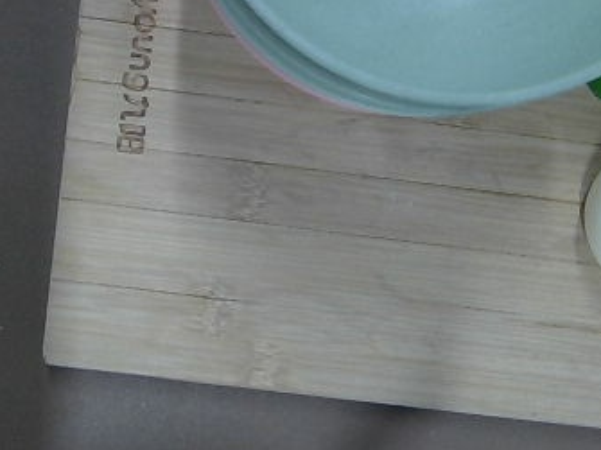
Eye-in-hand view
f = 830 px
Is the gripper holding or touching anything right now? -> No gripper fingers are visible, and nothing is seen being held.
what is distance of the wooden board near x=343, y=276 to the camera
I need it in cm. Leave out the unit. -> 31.6
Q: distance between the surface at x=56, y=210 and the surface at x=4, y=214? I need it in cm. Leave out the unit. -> 2.0
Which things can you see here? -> Stacked bowls, a wooden board, a dark surface, a partly visible pale round object and a bit of something green
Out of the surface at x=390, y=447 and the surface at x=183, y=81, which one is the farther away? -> surface at x=390, y=447
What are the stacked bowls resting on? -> A wooden board
